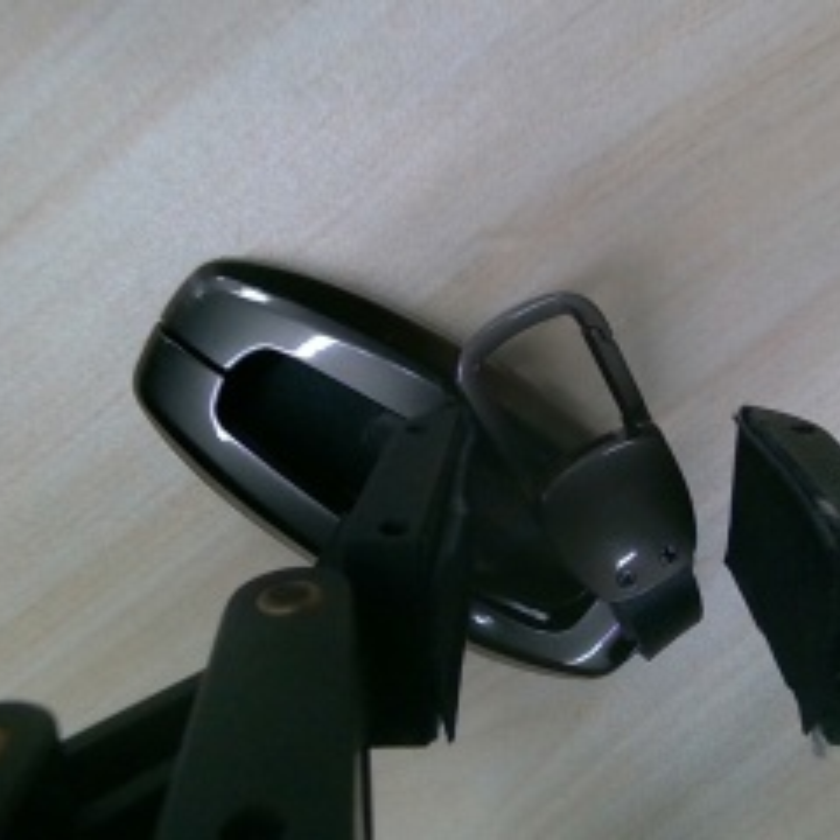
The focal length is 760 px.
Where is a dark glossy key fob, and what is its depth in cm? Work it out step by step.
Position in the image: (610, 498)
Endpoints: (511, 310), (674, 636)
Size in pixels = √((674 - 511)² + (636 - 310)²) = 364 px
Real size ≈ 4.5 cm
Distance = focal length × real size / size in pixels = 760 × 4.5 / 364 = 9.4 cm
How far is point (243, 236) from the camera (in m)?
0.12
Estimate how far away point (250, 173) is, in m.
0.11
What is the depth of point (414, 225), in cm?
11.8
